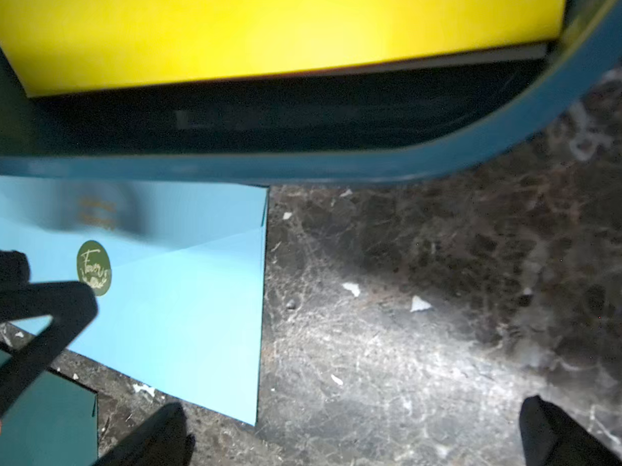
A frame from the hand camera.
Give me the difference in range between point [98, 260] and point [498, 188], the first being farther. Answer in inches. Roughly is fine.
Answer:
by 4 inches
Give me the difference in range between point [158, 379] and point [617, 180], the first being farther. Answer in inches. Roughly is fine.
Answer:
by 4 inches
Give me the difference in range between point [194, 421] and point [606, 363], the first being farther. Answer in inches. Roughly is fine.
Answer:
by 4 inches
From this vantage point, how far off is point [564, 448] (inches)? Roughly is fine.
Answer:
The depth is 3 inches.
For the log: distance between point [158, 379] and point [98, 260] (inches)? Roughly is fine.
Answer:
Best guess: 3 inches.
